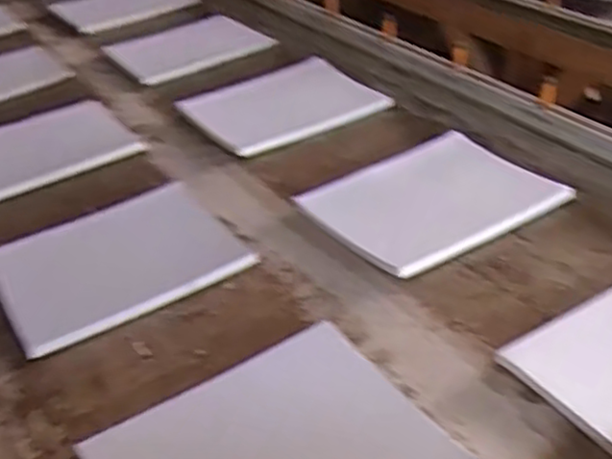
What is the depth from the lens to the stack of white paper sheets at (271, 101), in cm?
114.9
